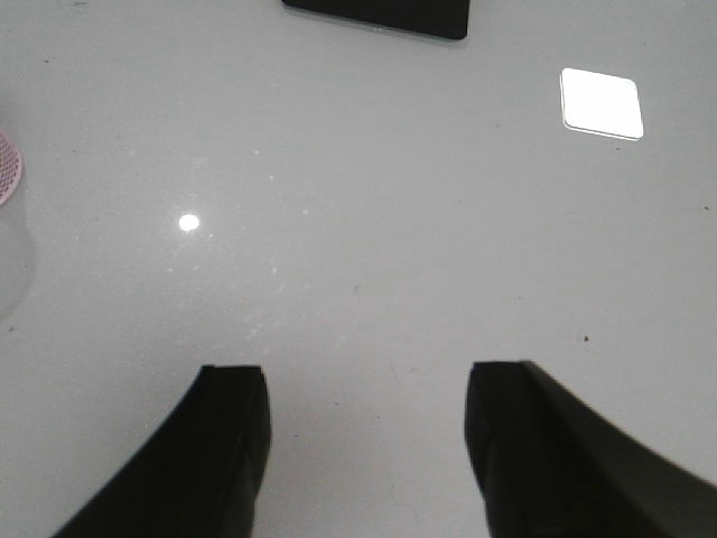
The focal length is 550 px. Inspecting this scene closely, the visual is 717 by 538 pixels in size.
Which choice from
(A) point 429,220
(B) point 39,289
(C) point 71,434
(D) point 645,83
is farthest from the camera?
(D) point 645,83

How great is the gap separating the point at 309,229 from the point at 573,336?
0.18m

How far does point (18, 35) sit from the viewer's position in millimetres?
423

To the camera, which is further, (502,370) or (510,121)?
(510,121)

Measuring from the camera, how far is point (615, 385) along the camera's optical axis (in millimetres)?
340

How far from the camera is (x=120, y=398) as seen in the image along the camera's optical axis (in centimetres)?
30.2

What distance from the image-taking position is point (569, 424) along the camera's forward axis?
0.275ft

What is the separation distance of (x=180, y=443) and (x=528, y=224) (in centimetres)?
34.4

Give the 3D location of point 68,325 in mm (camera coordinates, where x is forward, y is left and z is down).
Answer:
(319, 164, 40)

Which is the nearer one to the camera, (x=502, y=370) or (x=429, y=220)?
(x=502, y=370)

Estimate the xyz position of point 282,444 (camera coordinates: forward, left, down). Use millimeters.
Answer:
(300, 39, 102)

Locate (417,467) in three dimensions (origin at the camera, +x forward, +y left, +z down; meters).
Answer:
(0.303, -0.034, 0.116)

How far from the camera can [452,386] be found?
1.072 ft

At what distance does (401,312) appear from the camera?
347 millimetres

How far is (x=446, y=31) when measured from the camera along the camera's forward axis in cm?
48.0

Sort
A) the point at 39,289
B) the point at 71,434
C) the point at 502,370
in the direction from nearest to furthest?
the point at 502,370
the point at 71,434
the point at 39,289

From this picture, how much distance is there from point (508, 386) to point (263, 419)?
0.150 ft

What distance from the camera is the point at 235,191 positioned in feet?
1.23

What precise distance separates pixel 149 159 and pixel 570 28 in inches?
15.17

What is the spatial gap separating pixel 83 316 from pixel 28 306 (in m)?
0.03

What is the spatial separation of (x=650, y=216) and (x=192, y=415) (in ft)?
1.32

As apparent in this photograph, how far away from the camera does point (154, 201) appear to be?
36.5 centimetres

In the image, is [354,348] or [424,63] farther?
[424,63]
